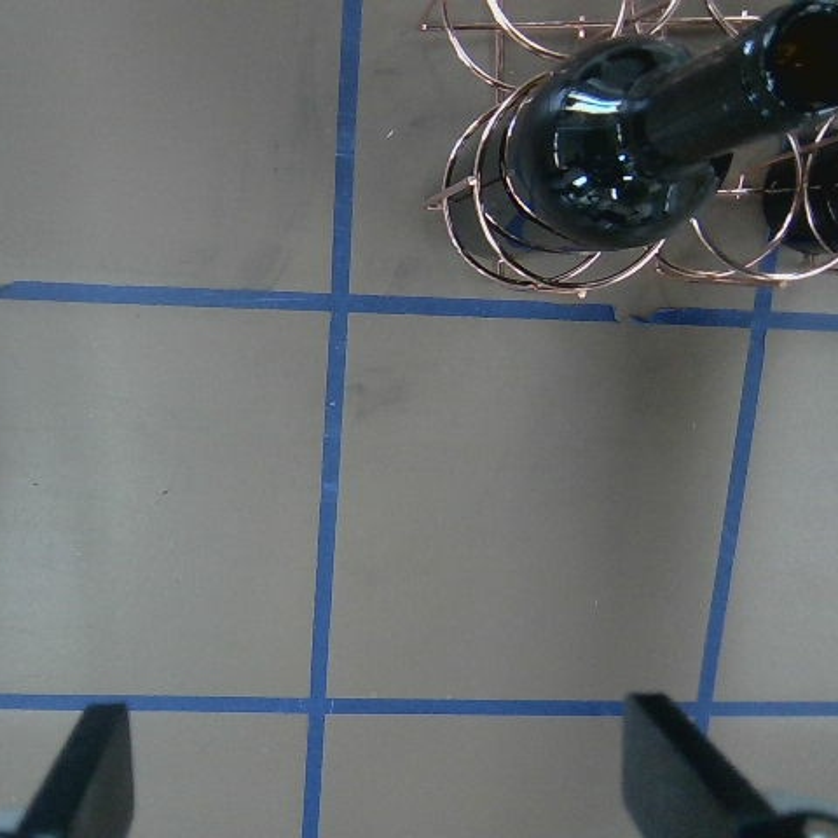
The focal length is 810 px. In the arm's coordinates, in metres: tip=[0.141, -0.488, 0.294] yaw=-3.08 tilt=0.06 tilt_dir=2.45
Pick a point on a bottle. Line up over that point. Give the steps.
Bottle: at (611, 152)
Spot straight below the gripper: (312, 454)
Error right in the picture: about 0.091 m
Error up in the picture: about 0.129 m
Picture right, in the arm's axes = (cos(yaw), sin(yaw)) = (cos(-3.08), sin(-3.08)) = (-0.998, -0.062)
Picture up, in the arm's axes = (-sin(yaw), cos(yaw)) = (0.062, -0.998)
Move = error right * picture right + error up * picture up = 0.091 * (-0.998, -0.062) + 0.129 * (0.062, -0.998) = (-0.083, -0.134) m
Target = tip + move = (0.141, -0.488) + (-0.083, -0.134) = (0.058, -0.622) m
Length of the move = sqrt((-0.083)^2 + (-0.134)^2) = 0.158 m
Lined up to begin with (within 0.02 m)? 0.158 >= 0.02, so no
